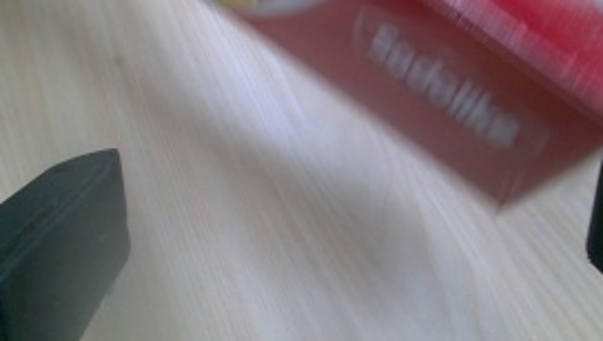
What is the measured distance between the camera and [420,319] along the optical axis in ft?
0.71

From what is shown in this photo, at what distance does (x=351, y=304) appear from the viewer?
217 millimetres

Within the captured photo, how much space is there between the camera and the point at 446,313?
0.713 ft

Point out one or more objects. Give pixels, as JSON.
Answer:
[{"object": "box", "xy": [462, 12]}]

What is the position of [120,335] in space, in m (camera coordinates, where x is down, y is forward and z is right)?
(0.069, 0.209, -0.076)

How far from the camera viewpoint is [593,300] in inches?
8.73

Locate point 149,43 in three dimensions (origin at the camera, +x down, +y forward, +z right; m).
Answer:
(-0.072, 0.269, -0.085)

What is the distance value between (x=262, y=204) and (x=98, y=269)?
0.15 metres

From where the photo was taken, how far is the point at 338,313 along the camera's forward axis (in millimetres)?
216

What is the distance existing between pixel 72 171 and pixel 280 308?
0.15 meters

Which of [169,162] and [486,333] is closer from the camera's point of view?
[486,333]

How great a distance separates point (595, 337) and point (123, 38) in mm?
280

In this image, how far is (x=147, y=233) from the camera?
226 millimetres

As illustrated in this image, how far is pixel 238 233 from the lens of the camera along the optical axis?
0.23m

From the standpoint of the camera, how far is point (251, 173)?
240 millimetres

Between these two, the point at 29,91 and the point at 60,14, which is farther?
the point at 60,14

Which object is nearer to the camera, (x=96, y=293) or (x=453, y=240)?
(x=96, y=293)
